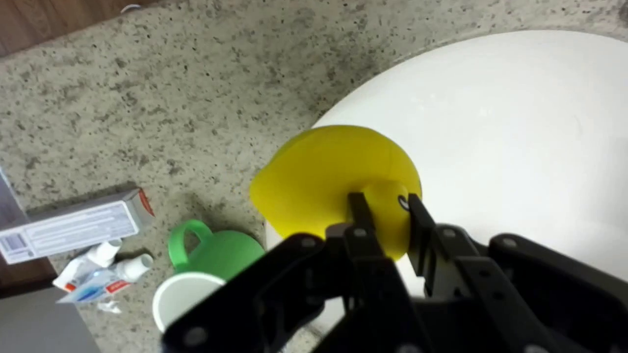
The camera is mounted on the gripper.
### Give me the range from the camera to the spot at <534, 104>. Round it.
31 centimeters

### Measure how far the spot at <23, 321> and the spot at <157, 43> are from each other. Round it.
135 centimeters

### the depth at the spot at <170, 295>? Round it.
28 centimeters

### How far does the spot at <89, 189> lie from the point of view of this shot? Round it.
35 centimeters

